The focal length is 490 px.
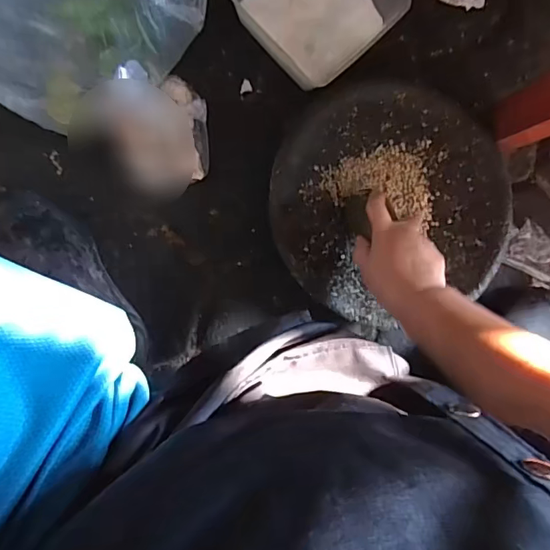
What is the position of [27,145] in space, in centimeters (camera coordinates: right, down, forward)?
(-30.0, -15.7, 58.4)

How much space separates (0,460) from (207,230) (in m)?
0.40

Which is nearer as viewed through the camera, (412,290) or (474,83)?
(412,290)

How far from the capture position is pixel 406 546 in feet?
0.52

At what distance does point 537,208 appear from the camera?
26.56 inches

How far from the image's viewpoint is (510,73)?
66.3 centimetres

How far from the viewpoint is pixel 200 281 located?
620mm

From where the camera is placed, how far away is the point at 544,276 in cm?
65.9

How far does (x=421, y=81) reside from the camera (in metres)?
0.65

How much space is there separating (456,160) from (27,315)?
0.52 metres

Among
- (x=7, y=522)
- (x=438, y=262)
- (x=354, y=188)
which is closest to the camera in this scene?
(x=7, y=522)

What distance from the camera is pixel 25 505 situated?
25.3 cm

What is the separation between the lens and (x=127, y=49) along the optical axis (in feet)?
1.51

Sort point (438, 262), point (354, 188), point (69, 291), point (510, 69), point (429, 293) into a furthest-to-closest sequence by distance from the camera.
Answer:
1. point (510, 69)
2. point (354, 188)
3. point (438, 262)
4. point (429, 293)
5. point (69, 291)

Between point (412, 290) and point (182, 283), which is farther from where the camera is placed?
point (182, 283)

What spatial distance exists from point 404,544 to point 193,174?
50.8 cm

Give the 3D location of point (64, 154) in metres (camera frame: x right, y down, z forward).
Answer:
(-0.258, -0.148, 0.590)

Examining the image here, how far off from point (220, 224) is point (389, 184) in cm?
21.9

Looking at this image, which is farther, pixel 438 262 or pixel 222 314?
pixel 222 314

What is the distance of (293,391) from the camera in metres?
0.38

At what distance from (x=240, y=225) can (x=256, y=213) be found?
1.02 inches

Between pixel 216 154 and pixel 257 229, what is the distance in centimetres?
10.9

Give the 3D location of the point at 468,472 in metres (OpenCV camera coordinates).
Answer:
(0.073, 0.074, 0.187)
